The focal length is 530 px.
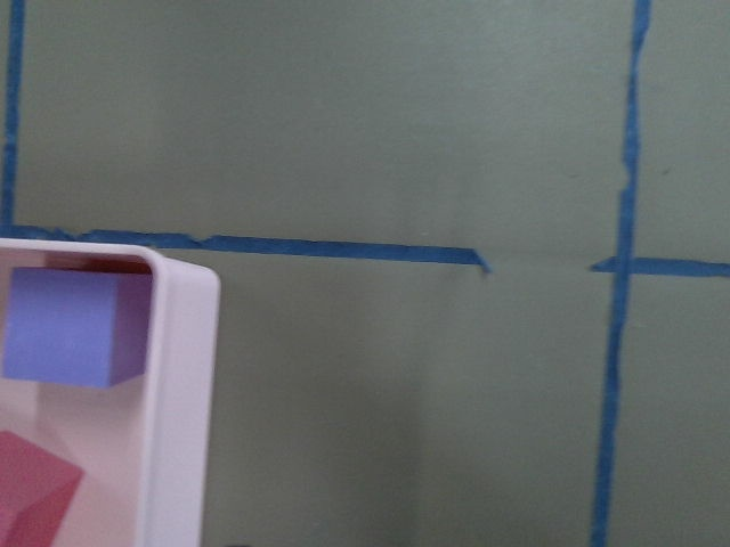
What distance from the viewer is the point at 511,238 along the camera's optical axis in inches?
12.93

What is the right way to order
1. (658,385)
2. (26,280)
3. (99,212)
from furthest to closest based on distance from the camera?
1. (99,212)
2. (658,385)
3. (26,280)

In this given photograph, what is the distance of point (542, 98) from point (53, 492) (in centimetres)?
38.0

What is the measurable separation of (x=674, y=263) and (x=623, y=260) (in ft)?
0.101

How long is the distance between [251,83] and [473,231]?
0.560 ft

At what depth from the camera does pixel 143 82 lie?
1.124ft

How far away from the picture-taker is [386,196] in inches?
13.12

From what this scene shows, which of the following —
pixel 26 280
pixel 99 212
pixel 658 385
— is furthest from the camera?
pixel 99 212

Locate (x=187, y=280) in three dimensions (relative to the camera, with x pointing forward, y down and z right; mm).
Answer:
(268, 5, -91)

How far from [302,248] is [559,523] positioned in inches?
9.25

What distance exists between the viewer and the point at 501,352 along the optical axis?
329mm

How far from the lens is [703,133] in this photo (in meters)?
0.321

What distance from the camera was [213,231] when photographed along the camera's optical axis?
340 mm

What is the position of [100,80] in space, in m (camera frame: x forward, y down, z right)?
(0.344, -0.125, -0.174)

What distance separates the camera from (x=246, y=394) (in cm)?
33.9

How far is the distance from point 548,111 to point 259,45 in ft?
0.613

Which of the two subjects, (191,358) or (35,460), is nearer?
(191,358)

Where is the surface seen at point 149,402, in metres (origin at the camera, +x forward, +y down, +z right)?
(0.235, 0.059, -0.097)

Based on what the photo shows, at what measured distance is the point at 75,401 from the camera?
0.344 metres

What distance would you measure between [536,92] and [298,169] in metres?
0.156

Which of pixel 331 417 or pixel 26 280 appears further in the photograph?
pixel 331 417

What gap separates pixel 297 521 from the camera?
13.29 inches

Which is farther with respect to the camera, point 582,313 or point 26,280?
point 582,313
